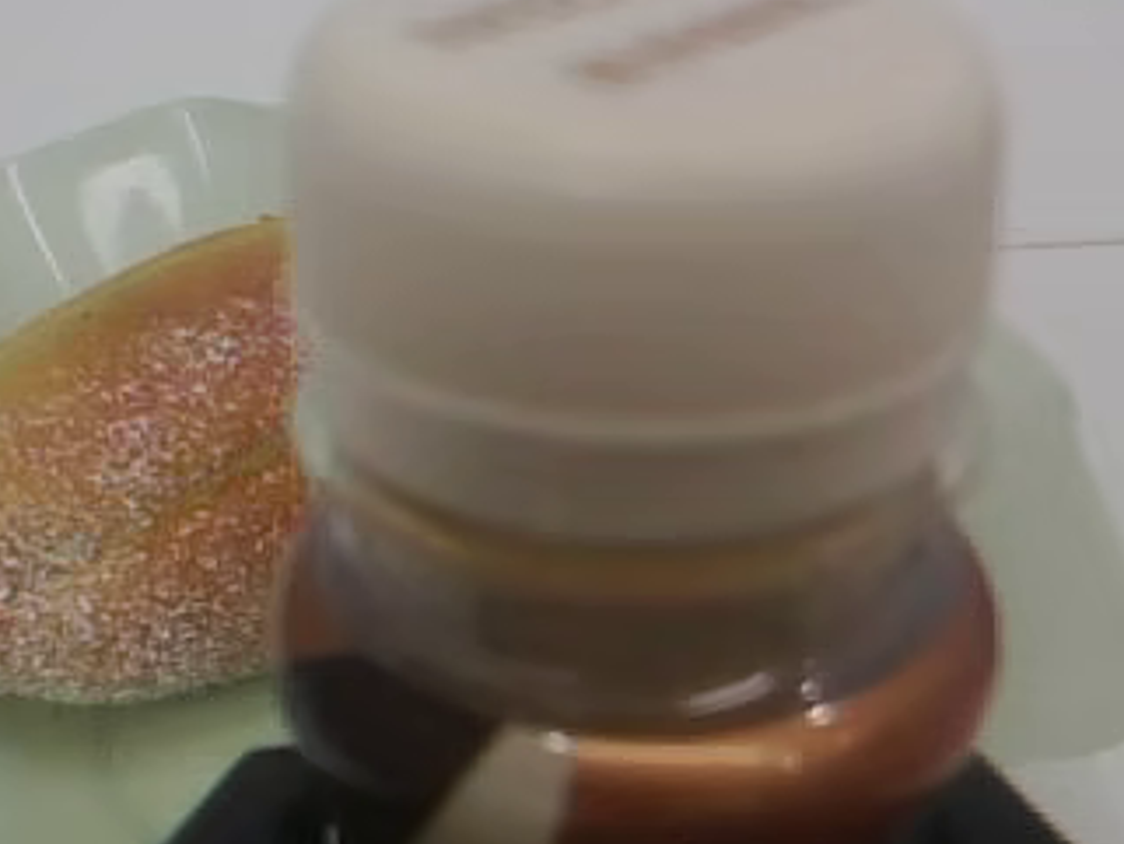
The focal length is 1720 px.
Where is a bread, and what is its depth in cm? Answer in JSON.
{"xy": [68, 520], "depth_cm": 24.5}
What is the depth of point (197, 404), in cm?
24.8
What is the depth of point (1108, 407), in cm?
36.7
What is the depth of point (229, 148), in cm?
32.3
